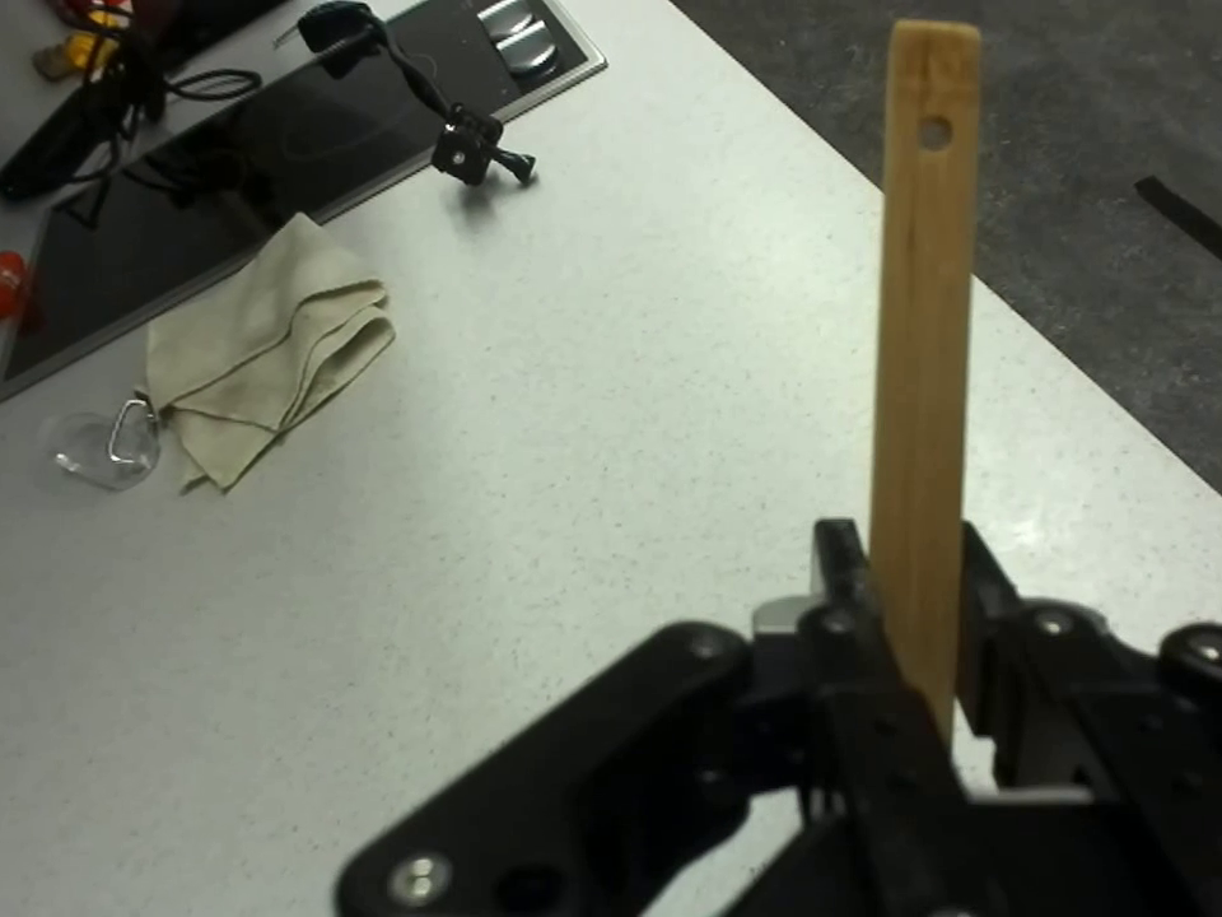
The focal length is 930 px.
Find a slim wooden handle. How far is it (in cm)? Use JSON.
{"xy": [931, 144], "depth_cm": 14.2}
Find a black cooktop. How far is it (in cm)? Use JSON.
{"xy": [325, 138], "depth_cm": 75.4}
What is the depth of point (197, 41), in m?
1.017
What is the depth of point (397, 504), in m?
0.456
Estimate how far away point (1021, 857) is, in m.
0.086
